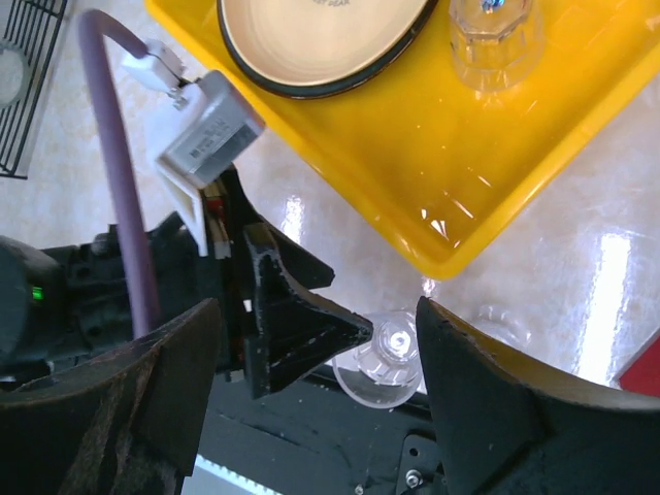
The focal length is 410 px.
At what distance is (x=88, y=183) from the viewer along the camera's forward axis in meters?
0.495

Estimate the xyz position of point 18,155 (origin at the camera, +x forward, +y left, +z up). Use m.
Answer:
(0.535, 0.418, 0.128)

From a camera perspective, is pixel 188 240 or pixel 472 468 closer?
pixel 472 468

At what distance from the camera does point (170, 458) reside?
9.9 cm

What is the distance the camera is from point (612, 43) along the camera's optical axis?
0.269 metres

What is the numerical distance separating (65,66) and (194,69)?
0.218m

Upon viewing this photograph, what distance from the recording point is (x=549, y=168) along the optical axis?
0.233 meters

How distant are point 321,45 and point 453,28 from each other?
0.123 metres

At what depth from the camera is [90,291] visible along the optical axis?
182mm

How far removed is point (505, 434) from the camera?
7.6cm

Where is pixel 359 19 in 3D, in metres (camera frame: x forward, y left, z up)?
(0.323, -0.024, 0.187)

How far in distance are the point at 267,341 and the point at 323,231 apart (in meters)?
0.174

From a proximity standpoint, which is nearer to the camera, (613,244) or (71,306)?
(71,306)

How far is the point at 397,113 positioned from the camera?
13.01 inches

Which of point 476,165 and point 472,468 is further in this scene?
point 476,165

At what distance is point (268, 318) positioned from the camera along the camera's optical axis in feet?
0.647

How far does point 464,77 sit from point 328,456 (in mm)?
335
